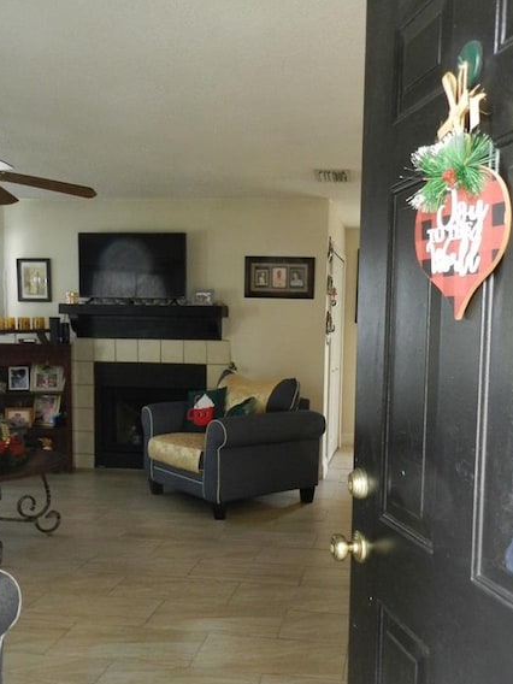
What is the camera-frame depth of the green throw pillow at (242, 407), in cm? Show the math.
Edges: (225, 415), (256, 403)
Actual size across the view ~ 24.6 cm
Size in the image = sqrt((256 - 225)**2 + (415 - 403)**2) = 33 px
Focal length ~ 660 px
Depth = focal length * actual size / size in the image = 660 * 24.6 / 33 = 492.0 cm
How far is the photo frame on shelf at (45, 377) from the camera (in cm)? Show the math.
Edges: (30, 379), (65, 379)
Actual size across the view ~ 31.7 cm
Size in the image = 65 - 30 = 35 px
Depth = focal length * actual size / size in the image = 660 * 31.7 / 35 = 597.8 cm
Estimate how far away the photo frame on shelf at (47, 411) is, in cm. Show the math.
Edges: (47, 394), (47, 427)
Actual size across the view ~ 29.9 cm
Size in the image = 427 - 394 = 33 px
Depth = focal length * actual size / size in the image = 660 * 29.9 / 33 = 598.0 cm
